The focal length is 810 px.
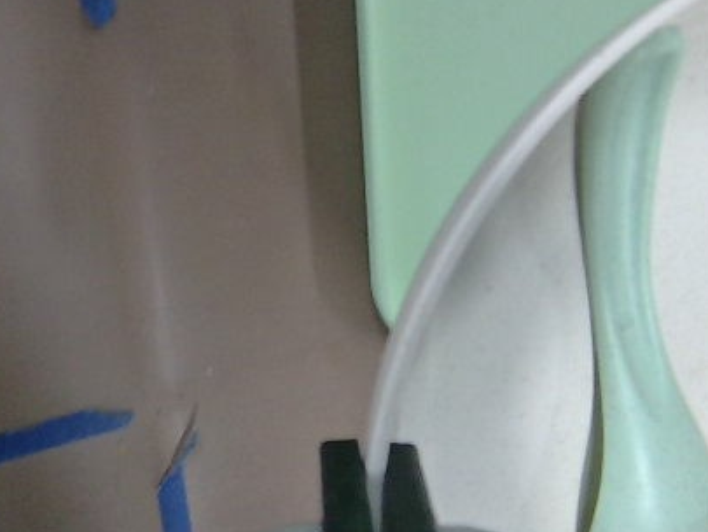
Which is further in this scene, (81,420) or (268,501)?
(268,501)

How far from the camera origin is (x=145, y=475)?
0.889 ft

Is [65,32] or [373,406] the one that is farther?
[65,32]

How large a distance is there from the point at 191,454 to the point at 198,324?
0.046 m

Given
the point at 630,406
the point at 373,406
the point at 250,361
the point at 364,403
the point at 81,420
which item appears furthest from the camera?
the point at 364,403

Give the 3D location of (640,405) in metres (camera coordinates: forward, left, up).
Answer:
(0.183, -0.062, -0.030)

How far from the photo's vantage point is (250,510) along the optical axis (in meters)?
0.292

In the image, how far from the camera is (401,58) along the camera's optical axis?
0.887ft

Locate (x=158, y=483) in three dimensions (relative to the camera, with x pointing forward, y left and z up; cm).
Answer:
(27.4, 6.6, -7.4)

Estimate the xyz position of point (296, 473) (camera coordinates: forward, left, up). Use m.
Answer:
(0.297, 0.021, -0.075)

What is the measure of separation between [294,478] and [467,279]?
0.162m

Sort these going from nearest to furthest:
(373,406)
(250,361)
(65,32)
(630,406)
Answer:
(373,406), (630,406), (65,32), (250,361)

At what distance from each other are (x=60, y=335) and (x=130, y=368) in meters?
0.025

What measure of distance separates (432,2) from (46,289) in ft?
0.511

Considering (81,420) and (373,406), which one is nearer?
(373,406)

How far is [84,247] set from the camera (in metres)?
0.243

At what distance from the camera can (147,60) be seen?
23.8 centimetres

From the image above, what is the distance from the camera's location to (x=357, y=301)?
0.290 meters

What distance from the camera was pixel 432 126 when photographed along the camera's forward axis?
0.282 meters

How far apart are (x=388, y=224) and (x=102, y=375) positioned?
0.109 m

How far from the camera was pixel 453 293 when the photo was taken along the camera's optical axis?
0.160 meters

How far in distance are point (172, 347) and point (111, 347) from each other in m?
0.020

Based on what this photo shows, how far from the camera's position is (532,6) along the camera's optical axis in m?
0.285
